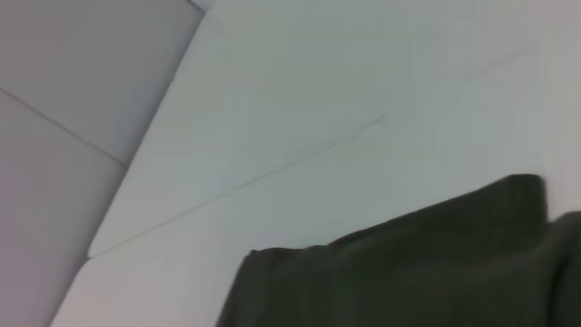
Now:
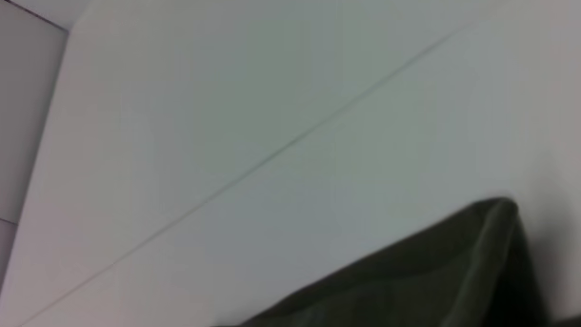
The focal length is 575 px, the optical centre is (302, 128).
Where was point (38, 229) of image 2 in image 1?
[146, 171]
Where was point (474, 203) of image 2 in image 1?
[512, 176]
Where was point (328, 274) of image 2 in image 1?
[380, 223]
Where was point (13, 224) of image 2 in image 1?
[125, 166]
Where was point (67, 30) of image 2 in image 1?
[203, 11]
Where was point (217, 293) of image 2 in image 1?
[286, 232]
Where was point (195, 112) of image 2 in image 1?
[298, 88]
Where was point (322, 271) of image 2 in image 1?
[376, 221]
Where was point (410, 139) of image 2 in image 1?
[474, 124]
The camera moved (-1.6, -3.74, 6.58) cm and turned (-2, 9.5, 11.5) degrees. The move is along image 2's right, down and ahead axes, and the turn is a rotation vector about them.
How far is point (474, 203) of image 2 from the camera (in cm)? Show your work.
Same point in image 1: (512, 176)
Lens distortion: small
With the camera's turn undone = (512, 176) rotated by (2, -9.5, -11.5) degrees = (413, 123)
Parallax in y = 123 - 203 = -80 px
Pixels from centre = 123 - 128 = -5 px
Depth = (focal length * move down - pixels from centre * move ahead) / parallax = (575 * (-3.74) - (-5) * 6.58) / (-80) = (-2150.5 - (-32.9)) / (-80) = -2117.6 / (-80) = 26.5 cm
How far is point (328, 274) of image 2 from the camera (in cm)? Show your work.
Same point in image 1: (380, 223)
Lens distortion: small
With the camera's turn undone = (380, 223) rotated by (2, -9.5, -11.5) degrees = (300, 194)
Parallax in y = 194 - 274 = -80 px
Pixels from centre = 194 - 128 = 66 px
Depth = (focal length * move down - pixels from centre * move ahead) / parallax = (575 * (-3.74) - 66 * 6.58) / (-80) = (-2150.5 - 434.28) / (-80) = -2584.78 / (-80) = 32.3 cm
